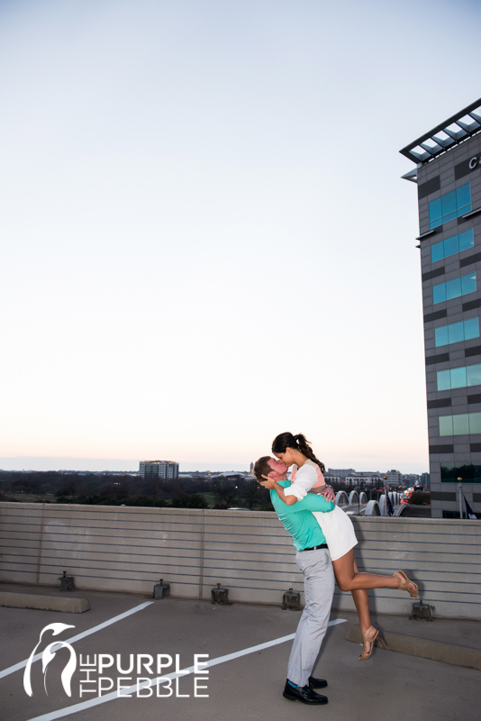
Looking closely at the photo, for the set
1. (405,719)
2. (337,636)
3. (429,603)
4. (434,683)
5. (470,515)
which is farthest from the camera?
(470,515)

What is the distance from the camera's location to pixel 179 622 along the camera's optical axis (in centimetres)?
624

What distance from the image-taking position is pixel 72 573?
814 cm

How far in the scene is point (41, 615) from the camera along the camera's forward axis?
21.0 feet

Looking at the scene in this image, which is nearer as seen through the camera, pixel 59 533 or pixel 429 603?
pixel 429 603

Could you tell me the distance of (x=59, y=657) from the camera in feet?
16.3

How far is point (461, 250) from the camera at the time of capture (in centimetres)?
4300

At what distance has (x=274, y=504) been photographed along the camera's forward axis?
4051 millimetres

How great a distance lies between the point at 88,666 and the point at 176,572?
10.0ft

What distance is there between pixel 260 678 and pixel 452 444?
41988 mm

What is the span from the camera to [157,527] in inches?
315

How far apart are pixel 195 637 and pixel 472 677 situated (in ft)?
9.60

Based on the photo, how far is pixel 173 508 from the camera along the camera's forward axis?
8.14m

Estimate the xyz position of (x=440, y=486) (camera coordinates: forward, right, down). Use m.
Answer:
(42.41, 17.47, 11.00)

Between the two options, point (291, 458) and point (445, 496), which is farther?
point (445, 496)

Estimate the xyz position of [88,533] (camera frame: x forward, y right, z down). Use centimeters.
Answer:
(828, -260, 297)

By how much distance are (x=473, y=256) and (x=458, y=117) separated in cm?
1192

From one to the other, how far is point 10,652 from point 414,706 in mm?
4006

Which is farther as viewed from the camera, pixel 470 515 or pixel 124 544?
pixel 470 515

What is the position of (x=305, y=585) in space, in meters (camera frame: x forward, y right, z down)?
(4.16, 0.56, 1.93)

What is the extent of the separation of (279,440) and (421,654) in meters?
2.90

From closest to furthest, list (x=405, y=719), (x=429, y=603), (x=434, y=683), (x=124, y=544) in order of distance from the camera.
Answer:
(x=405, y=719), (x=434, y=683), (x=429, y=603), (x=124, y=544)

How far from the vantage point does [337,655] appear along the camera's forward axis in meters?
5.08
